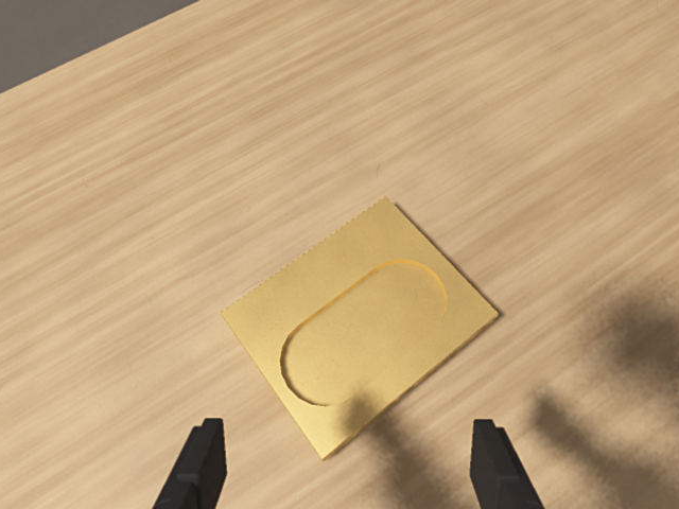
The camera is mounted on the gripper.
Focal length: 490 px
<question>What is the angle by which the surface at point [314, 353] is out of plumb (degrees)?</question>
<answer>90°</answer>
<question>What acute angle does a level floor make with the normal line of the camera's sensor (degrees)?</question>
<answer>66°</answer>
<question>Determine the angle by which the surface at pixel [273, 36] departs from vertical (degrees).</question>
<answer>90°</answer>
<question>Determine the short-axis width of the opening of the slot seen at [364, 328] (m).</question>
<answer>0.040 m</answer>
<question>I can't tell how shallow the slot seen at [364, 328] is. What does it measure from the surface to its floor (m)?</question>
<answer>0.005 m</answer>
